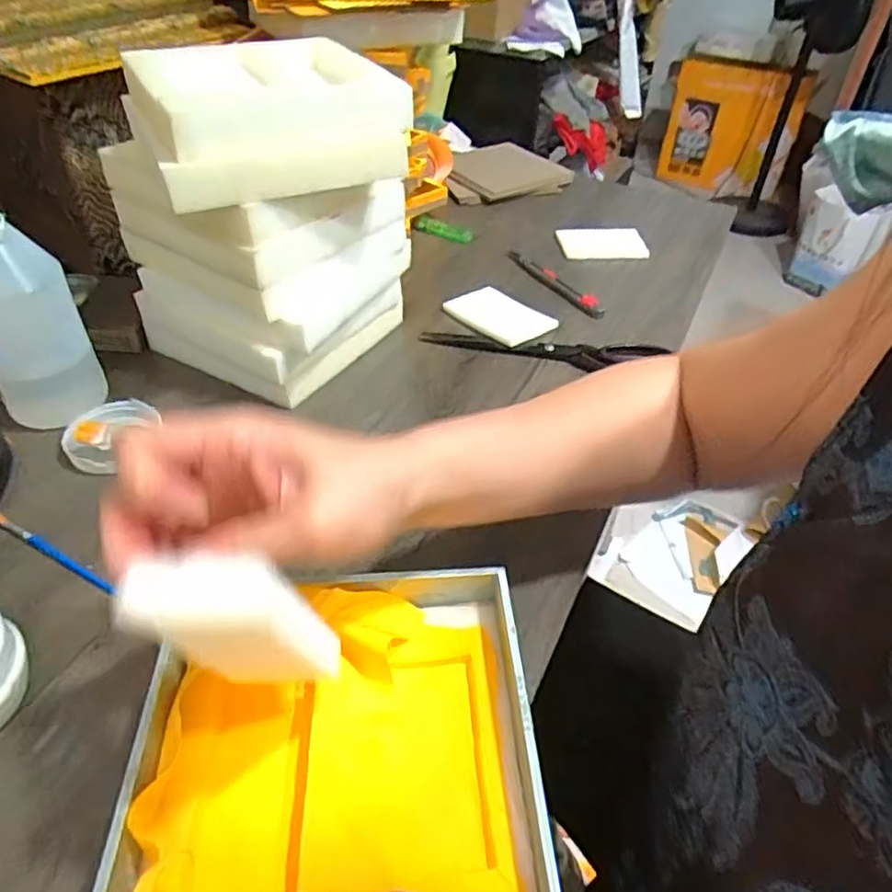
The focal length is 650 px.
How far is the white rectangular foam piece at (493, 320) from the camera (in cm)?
67.4
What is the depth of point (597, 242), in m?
0.800
